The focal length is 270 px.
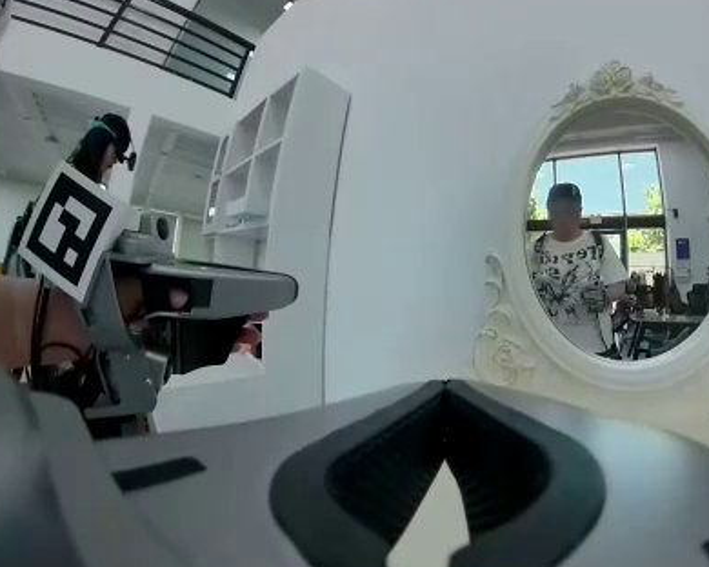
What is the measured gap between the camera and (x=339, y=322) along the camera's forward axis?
3.411ft

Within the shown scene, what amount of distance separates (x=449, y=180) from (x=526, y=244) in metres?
0.28

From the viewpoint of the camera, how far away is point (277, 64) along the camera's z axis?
1862 mm

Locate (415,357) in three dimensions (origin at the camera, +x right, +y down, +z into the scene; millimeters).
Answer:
(164, 211, 764)

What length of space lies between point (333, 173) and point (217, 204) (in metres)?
0.77

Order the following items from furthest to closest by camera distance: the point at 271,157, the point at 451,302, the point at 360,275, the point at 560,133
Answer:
the point at 271,157 > the point at 360,275 > the point at 451,302 > the point at 560,133

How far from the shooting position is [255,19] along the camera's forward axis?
106.13 inches

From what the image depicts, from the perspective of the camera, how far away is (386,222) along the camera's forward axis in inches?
33.93

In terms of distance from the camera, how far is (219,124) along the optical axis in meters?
2.67

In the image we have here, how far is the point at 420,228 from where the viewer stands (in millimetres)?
752

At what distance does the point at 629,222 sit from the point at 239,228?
4.467 ft

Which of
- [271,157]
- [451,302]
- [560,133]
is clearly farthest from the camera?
[271,157]

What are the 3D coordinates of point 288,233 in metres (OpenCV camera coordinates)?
(-0.240, -0.173, 1.001)

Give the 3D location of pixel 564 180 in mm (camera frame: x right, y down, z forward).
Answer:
(460, -226, 462)

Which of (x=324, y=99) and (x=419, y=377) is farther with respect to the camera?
(x=324, y=99)

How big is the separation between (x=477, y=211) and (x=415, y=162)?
0.28m

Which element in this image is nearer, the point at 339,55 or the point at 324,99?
the point at 324,99

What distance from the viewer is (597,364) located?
0.40m

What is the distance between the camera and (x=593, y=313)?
0.43 metres

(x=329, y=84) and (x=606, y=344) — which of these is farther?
(x=329, y=84)

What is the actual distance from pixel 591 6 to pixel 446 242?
81.5 cm

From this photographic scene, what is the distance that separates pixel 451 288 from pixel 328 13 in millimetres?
2008

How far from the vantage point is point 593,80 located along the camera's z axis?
34.2cm
